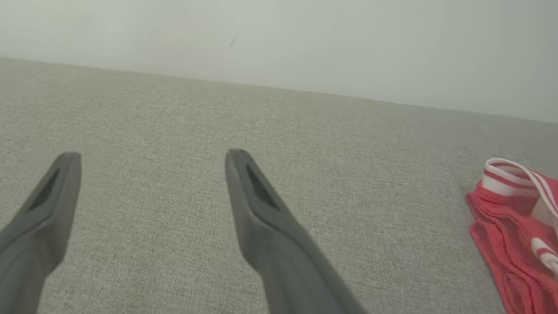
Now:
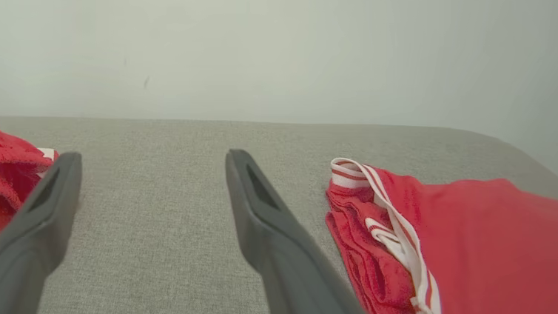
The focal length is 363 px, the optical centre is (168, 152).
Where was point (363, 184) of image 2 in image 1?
[524, 193]
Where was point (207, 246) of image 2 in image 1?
[326, 243]
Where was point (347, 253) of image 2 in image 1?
[503, 276]
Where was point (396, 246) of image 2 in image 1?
out of view
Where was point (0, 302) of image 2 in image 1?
on the gripper
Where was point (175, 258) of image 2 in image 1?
hidden
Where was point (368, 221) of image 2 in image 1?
[535, 240]
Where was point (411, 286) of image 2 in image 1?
out of view
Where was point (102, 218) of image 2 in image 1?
[202, 194]
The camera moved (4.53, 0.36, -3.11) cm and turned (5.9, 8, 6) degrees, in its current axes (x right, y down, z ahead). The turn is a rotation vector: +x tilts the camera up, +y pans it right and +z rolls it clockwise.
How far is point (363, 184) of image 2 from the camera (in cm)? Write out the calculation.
Same point in image 1: (524, 193)
Lens distortion: too large to triangulate
Estimated depth ≈ 28.1 cm
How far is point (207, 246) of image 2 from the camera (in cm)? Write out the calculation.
Same point in image 1: (326, 243)
Lens distortion: small
With the camera's turn undone = (326, 243) rotated by (-5.9, -8, -6) degrees = (283, 264)
Disparity in x = 283 - 207 = 76 px
Pixels from centre = 283 - 168 = 115 px
Depth = (focal length × move right - pixels from centre × move ahead) / disparity = (363 × 4.53 - 115 × (-3.11)) / 76 = (1644.39 - (-357.65)) / 76 = 2002.04 / 76 = 26.3 cm
